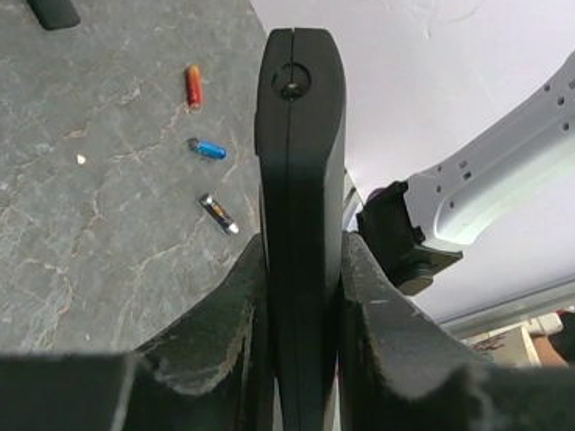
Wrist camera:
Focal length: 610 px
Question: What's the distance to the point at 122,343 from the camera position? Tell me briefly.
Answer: 35.8 centimeters or so.

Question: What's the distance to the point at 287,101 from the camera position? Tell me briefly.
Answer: 8.9 centimeters or so.

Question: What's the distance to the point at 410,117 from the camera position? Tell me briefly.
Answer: 82.8 centimeters or so.

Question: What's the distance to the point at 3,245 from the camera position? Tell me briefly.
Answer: 30.8 centimeters or so.

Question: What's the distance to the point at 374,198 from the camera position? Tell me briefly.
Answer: 54.7 centimeters or so.

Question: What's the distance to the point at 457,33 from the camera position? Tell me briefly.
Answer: 77.2 centimeters or so.

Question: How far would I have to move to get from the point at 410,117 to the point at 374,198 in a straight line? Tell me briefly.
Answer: It's about 31.9 centimeters.

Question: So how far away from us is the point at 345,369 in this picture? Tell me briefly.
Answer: It's 10.2 centimeters away.

